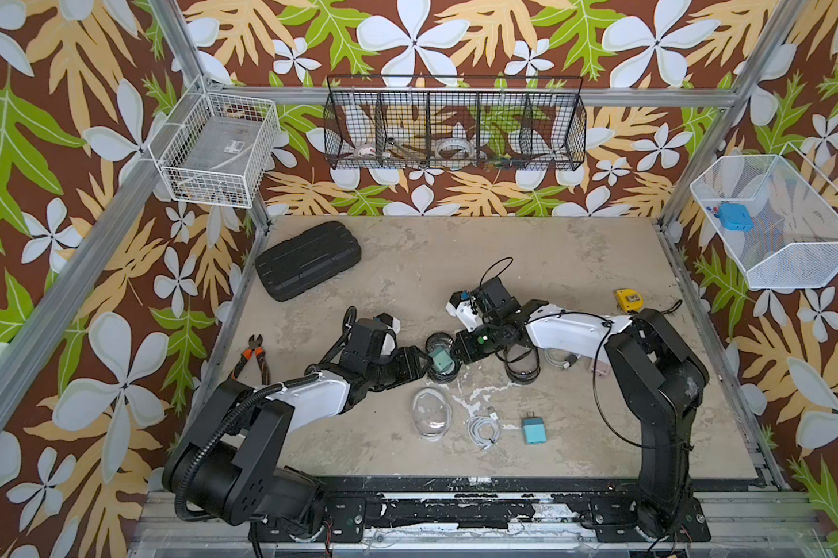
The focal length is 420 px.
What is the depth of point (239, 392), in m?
0.483
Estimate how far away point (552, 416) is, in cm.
88.1
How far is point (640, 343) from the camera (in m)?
0.572
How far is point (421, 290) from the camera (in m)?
1.082
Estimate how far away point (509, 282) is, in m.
1.094
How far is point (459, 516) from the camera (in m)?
0.764
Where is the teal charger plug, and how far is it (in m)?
(534, 427), 0.851 m
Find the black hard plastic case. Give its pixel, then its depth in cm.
(286, 268), 104.4 cm
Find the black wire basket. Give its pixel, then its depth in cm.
(380, 121), 98.0 cm
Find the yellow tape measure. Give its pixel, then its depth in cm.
(631, 300), 103.7 cm
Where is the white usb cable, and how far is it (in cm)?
(474, 428), 85.6 cm
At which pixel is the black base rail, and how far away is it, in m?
(310, 510), 0.656 m
